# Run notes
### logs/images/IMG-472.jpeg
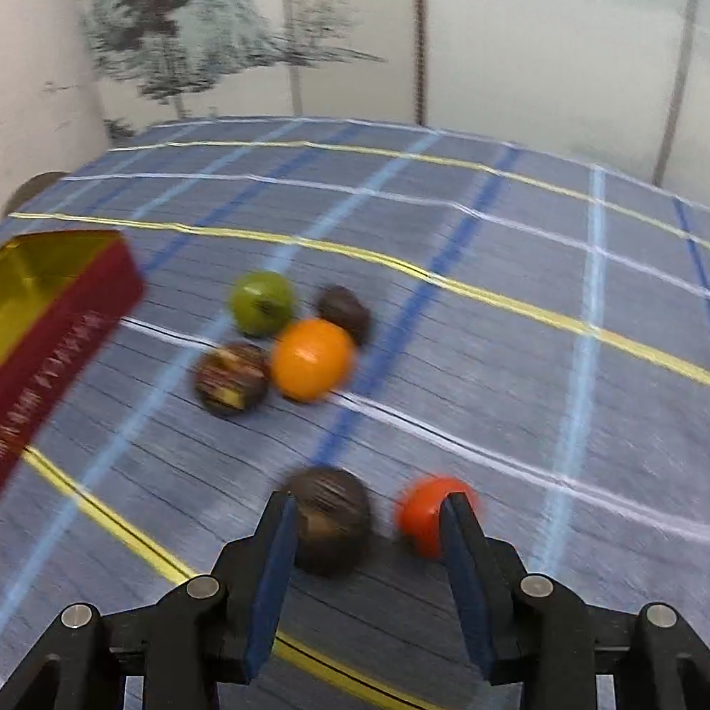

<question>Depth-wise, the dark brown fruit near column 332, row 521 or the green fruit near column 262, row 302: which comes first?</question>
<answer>dark brown fruit</answer>
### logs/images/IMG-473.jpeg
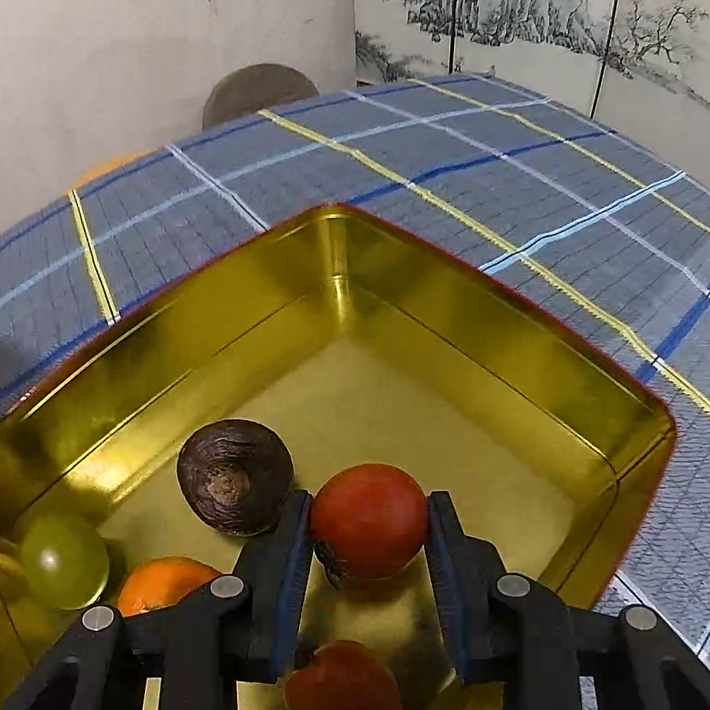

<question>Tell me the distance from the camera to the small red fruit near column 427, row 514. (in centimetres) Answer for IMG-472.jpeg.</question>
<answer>14.3</answer>
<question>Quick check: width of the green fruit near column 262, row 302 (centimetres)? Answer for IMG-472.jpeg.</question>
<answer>3.8</answer>
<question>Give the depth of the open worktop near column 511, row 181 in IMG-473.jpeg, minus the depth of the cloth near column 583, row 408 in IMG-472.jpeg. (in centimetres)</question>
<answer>9.6</answer>
